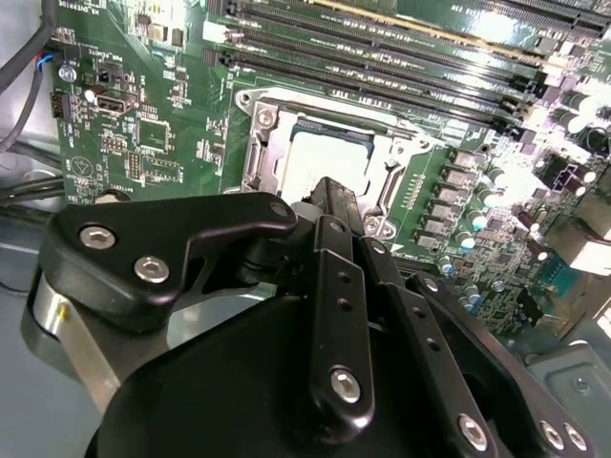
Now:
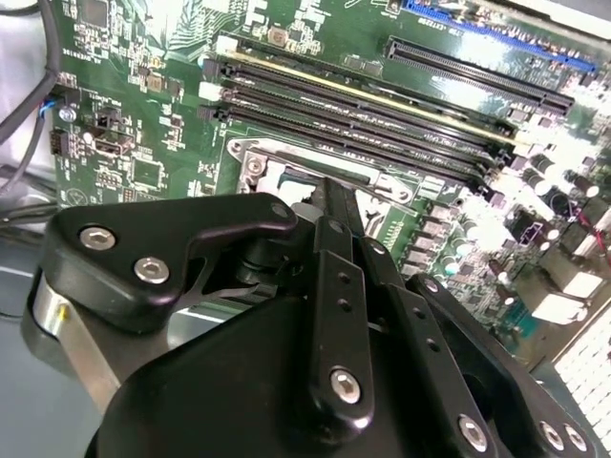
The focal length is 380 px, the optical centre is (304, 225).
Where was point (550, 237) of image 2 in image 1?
[586, 180]
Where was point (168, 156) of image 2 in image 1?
[174, 114]
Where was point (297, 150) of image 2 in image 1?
[309, 99]
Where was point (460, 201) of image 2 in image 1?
[485, 148]
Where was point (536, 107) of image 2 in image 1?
[567, 32]
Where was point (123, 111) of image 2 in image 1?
[125, 66]
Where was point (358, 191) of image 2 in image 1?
[376, 138]
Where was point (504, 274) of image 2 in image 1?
[536, 225]
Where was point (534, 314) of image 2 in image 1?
[572, 265]
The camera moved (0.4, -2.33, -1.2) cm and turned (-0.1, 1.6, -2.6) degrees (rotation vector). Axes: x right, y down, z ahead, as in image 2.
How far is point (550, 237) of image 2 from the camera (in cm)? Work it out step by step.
Same point in image 1: (586, 180)
Lens distortion: small
Without the rotation = (586, 180) rotated by (0.1, -1.6, 2.6) degrees = (572, 193)
Disparity in y = 193 - 237 = -44 px
Pixels from centre = 193 - 225 = -32 px
Depth = (focal length * move down - pixels from centre * move ahead) / disparity = (380 * (-2.33) - (-32) * (-1.2)) / (-44) = (-885.4 - 38.4) / (-44) = -923.8 / (-44) = 21.0 cm
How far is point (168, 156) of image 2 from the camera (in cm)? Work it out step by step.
Same point in image 1: (174, 114)
Lens distortion: small
Without the rotation = (174, 114) rotated by (0.1, -1.6, 2.6) degrees = (167, 106)
Disparity in y = 106 - 156 = -50 px
Pixels from centre = 106 - 225 = -119 px
Depth = (focal length * move down - pixels from centre * move ahead) / disparity = (380 * (-2.33) - (-119) * (-1.2)) / (-50) = (-885.4 - 142.8) / (-50) = -1028.2 / (-50) = 20.6 cm
